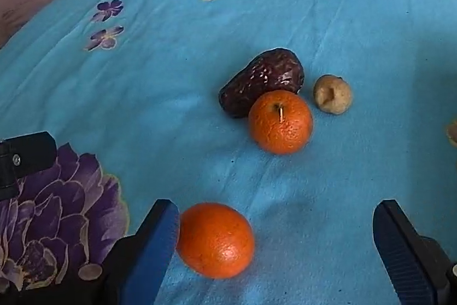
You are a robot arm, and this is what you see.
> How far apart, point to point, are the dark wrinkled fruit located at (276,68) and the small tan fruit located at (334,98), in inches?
It comes to 1.5 in.
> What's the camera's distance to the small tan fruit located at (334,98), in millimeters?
I'd estimate 195 mm.
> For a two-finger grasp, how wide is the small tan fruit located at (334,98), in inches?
Just about 0.9 in.
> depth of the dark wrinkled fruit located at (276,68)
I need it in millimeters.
Maybe 200 mm.
